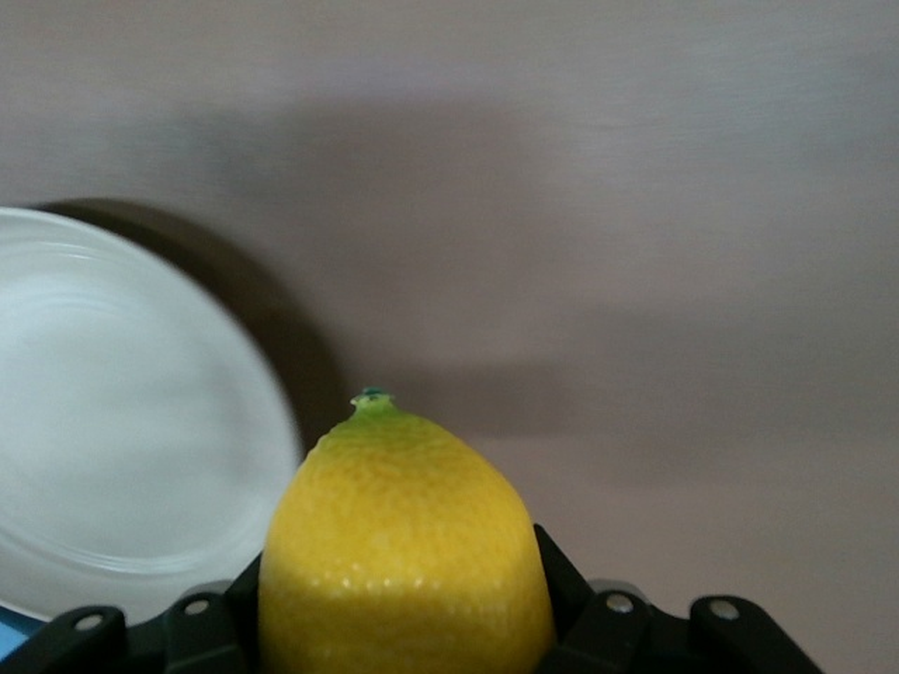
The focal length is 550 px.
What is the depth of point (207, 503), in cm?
23.1
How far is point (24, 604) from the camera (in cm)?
24.5
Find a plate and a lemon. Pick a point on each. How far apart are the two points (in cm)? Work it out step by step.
Plate: pixel (151, 448), depth ≈ 22.9 cm
Lemon: pixel (401, 555), depth ≈ 9.5 cm
Difference across the image ≈ 11.9 cm
Depth difference = 22.9 − 9.5 = 13.4 cm
Straight-line distance = √(difference across the image² + depth difference²) = √(11.9² + 13.4²) = 17.9 cm
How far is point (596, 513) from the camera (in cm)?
23.4
